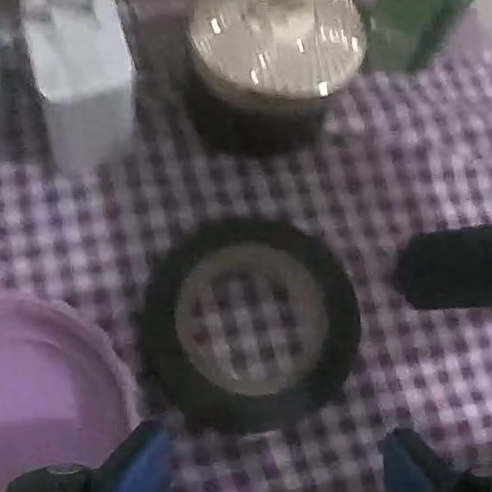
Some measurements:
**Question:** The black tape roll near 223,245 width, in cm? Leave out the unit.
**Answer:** 6.2

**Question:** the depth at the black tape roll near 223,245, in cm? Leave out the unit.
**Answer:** 19.3

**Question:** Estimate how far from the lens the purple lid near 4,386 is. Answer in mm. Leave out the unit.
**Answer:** 177

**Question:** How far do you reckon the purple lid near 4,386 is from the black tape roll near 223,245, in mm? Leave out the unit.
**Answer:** 75

